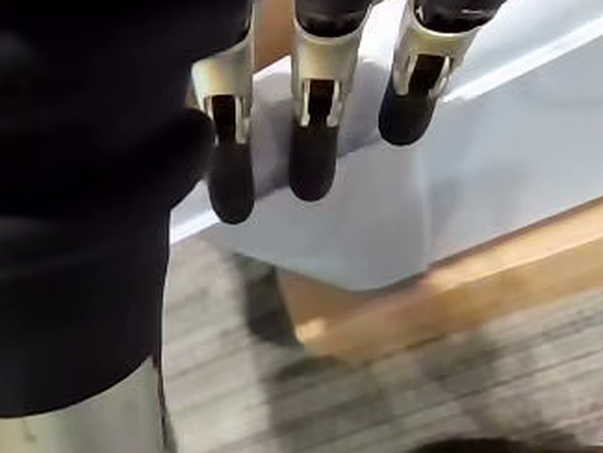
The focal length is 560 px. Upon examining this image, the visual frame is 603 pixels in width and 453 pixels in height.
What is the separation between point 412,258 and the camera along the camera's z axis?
0.409 m

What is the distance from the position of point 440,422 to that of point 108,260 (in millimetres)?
581

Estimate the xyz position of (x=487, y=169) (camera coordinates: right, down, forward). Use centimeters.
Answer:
(9.3, -2.8, 30.7)

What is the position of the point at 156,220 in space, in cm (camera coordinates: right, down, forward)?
(-1.8, -0.1, 6.7)

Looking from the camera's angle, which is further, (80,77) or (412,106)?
(412,106)

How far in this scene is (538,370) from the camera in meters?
0.575

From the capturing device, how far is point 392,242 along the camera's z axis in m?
0.359

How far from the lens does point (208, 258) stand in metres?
0.721

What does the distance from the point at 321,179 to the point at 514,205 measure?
0.809 ft

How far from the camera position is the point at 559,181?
1.169 feet

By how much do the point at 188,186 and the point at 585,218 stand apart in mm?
409

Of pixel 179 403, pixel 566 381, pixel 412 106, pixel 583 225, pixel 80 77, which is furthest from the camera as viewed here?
pixel 179 403

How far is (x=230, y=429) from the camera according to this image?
25.37 inches

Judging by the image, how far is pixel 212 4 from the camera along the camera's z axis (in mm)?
57

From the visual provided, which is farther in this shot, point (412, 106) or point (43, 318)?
point (412, 106)

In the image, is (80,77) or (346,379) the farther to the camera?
(346,379)

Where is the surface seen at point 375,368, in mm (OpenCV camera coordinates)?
(80, 155, 620)

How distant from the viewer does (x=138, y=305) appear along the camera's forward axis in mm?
73

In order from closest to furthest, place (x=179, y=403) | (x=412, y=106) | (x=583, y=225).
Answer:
(x=412, y=106) < (x=583, y=225) < (x=179, y=403)

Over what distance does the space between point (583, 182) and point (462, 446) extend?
1.036 ft

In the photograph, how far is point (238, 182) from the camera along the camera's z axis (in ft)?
0.510

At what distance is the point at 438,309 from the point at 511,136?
0.793 feet

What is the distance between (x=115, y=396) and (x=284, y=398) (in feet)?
1.926
